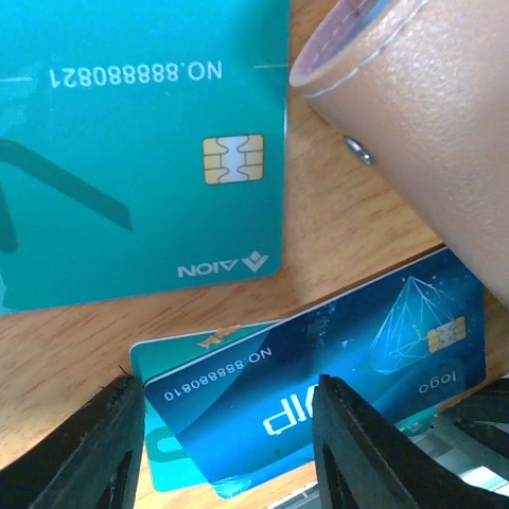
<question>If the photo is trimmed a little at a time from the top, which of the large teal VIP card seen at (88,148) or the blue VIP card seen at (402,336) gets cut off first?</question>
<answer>the large teal VIP card</answer>
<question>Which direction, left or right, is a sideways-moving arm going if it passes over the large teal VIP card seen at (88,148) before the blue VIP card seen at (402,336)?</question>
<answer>right</answer>
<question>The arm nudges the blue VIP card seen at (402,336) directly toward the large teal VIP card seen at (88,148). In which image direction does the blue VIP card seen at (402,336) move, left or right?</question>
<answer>left</answer>
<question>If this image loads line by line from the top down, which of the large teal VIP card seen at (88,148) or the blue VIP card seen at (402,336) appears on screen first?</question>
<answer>the large teal VIP card</answer>
